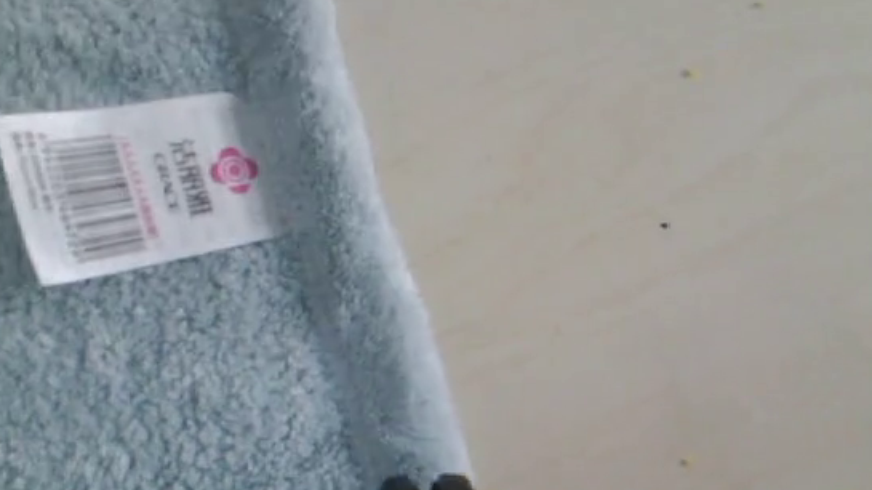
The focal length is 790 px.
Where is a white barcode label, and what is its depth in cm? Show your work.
Position in the image: (135, 184)
Opposite edges: (13, 204), (250, 152)
Apparent size = √((250 - 13)² + (204 - 152)²) = 243 px
Physical size ≈ 4.7 cm
Distance = focal length · physical size / apparent size = 790 · 4.7 / 243 = 15.3 cm
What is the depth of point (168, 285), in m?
0.16
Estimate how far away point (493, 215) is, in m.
0.16
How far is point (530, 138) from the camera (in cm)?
16.4
